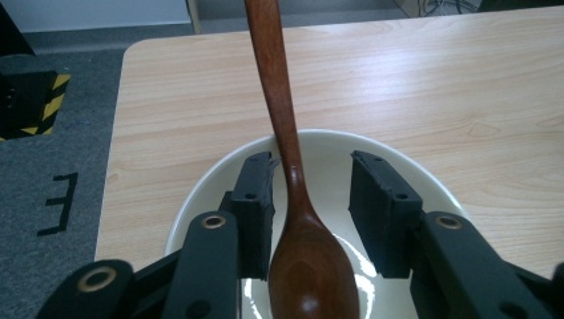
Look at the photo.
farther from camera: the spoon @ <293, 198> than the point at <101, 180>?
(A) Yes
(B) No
(B) No

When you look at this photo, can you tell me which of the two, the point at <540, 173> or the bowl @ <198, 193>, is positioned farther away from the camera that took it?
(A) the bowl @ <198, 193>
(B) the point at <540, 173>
(B) the point at <540, 173>

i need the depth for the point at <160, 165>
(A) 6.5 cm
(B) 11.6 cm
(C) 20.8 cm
(C) 20.8 cm

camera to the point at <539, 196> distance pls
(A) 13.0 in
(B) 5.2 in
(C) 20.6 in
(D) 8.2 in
(D) 8.2 in

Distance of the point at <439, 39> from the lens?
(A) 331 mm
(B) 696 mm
(A) 331 mm

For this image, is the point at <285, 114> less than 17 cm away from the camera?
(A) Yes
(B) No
(A) Yes

